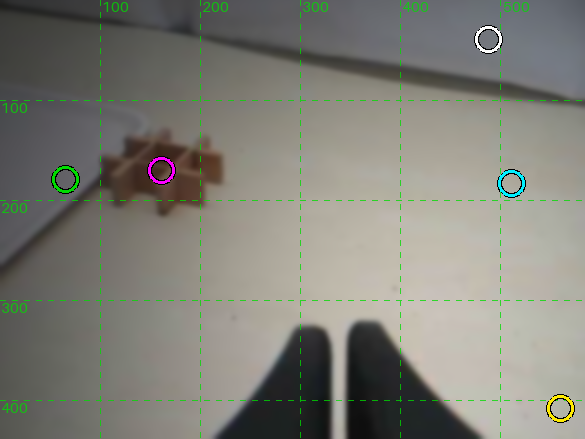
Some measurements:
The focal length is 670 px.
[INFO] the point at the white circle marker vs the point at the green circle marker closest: point at the green circle marker
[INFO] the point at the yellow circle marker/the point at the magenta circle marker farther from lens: point at the magenta circle marker
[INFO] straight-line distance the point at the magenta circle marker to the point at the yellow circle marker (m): 0.293
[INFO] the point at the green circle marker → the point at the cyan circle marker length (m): 0.339
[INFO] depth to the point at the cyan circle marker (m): 0.530
